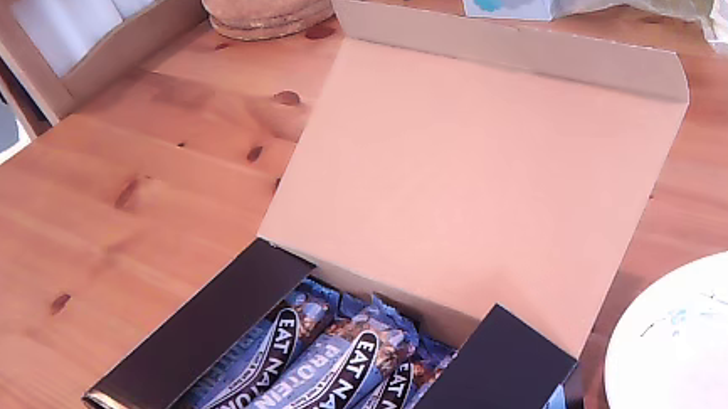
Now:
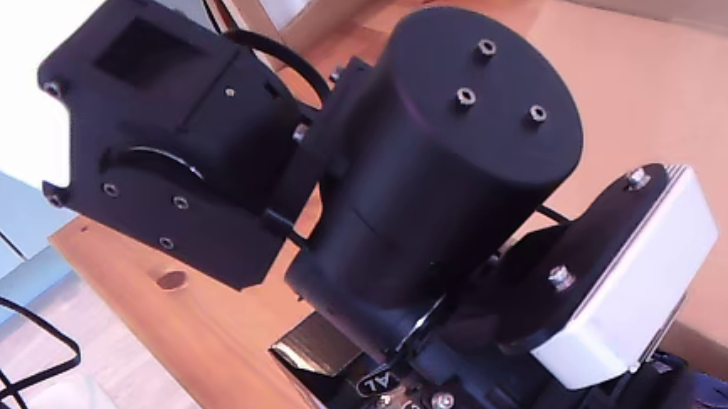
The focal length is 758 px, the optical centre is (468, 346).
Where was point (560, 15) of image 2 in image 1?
[359, 55]
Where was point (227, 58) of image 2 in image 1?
moved
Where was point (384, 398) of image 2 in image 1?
out of view
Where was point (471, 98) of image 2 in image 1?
moved
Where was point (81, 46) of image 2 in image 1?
moved
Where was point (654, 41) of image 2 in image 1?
[448, 76]
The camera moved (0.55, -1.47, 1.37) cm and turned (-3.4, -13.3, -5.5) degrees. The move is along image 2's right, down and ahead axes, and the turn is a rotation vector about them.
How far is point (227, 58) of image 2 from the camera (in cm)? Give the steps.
In image 1: it moved, so can't triangulate
Depth by eye ≈ 23.9 cm
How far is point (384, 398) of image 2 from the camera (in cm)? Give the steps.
In image 1: out of view, so can't triangulate
Depth by eye ≈ 40.6 cm
